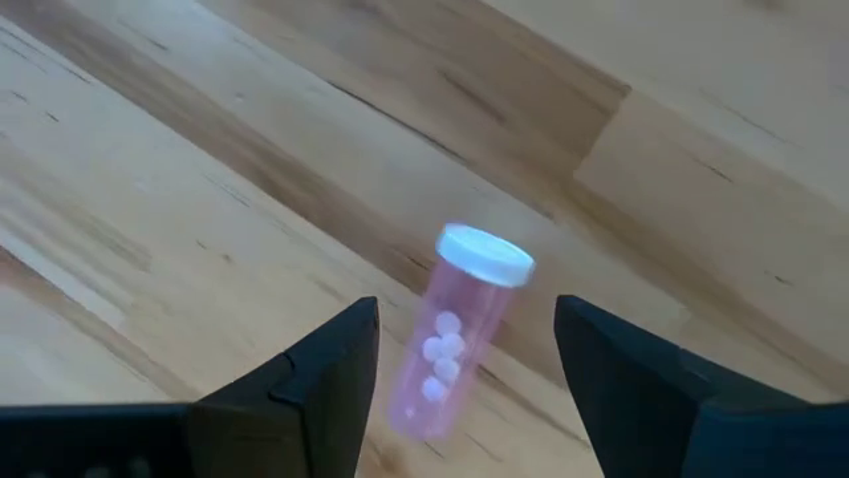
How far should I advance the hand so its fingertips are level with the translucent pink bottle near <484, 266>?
2.5 centimeters forward.
